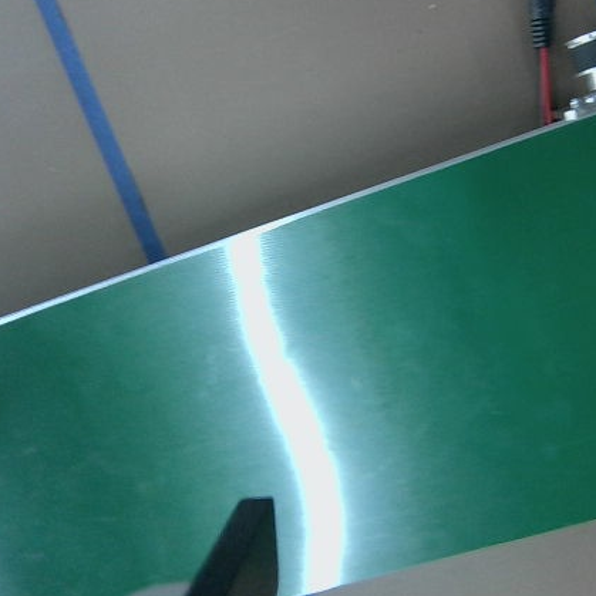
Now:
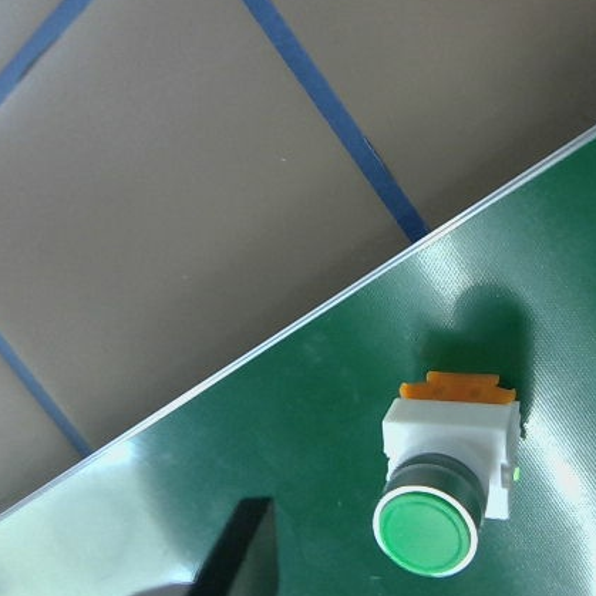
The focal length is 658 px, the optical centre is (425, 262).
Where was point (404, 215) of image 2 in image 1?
[149, 244]
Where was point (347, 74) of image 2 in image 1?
[126, 115]
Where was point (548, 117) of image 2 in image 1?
[282, 197]
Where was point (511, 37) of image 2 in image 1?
[265, 127]
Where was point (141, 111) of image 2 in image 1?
out of view
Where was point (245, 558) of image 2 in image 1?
on the gripper
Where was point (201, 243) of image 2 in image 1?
out of view
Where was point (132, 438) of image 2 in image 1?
out of view
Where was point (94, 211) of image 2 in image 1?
out of view
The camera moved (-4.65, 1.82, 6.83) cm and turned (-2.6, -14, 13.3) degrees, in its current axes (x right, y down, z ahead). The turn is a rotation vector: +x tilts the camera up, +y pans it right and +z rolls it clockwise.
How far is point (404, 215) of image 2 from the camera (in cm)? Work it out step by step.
In image 1: (149, 244)
Lens distortion: small
Without the rotation = (149, 244) rotated by (2.6, 14, -13.3) degrees = (322, 258)
Disparity in x = 322 - 404 = -82 px
Pixels from centre = 322 - 425 = -103 px
Depth = (focal length × move right - pixels from centre × move ahead) / disparity = (658 × (-4.65) - (-103) × 6.83) / (-82) = (-3059.7 - (-703.49)) / (-82) = -2356.21 / (-82) = 28.7 cm
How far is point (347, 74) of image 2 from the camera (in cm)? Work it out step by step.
In image 1: (126, 115)
Lens distortion: small
Without the rotation = (126, 115) rotated by (2.6, 14, -13.3) degrees = (274, 147)
Disparity in x = 274 - 347 = -73 px
Pixels from centre = 274 - 425 = -151 px
Depth = (focal length × move right - pixels from centre × move ahead) / disparity = (658 × (-4.65) - (-151) × 6.83) / (-73) = (-3059.7 - (-1031.33)) / (-73) = -2028.37 / (-73) = 27.8 cm
